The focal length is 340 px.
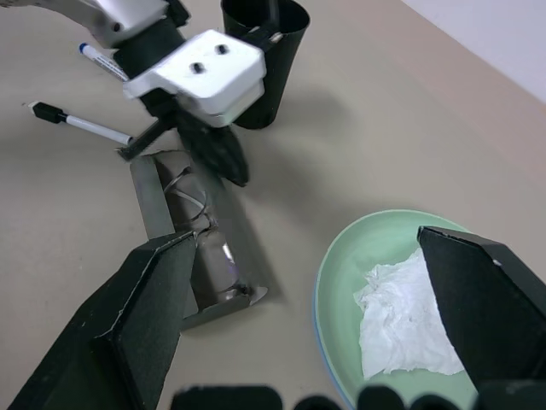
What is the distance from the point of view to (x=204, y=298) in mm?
247

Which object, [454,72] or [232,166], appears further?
[454,72]

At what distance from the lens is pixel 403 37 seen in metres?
0.581

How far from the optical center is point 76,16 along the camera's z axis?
203mm

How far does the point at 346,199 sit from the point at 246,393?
0.306 m

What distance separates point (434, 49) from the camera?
0.575m

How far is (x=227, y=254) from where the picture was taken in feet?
0.902

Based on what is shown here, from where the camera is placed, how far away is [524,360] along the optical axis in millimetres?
63

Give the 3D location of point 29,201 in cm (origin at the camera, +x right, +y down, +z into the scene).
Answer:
(-19.9, -0.4, 28.0)

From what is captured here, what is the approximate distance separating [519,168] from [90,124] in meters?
0.509

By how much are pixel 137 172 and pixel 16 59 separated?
240 millimetres

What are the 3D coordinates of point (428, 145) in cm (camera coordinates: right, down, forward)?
(20.2, -7.6, 41.8)

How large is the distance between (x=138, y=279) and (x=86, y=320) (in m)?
0.012

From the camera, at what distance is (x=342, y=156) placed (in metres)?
0.379

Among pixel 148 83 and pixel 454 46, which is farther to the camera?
pixel 454 46

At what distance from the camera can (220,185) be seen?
12.42 inches

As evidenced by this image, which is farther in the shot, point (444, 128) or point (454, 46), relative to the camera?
point (454, 46)
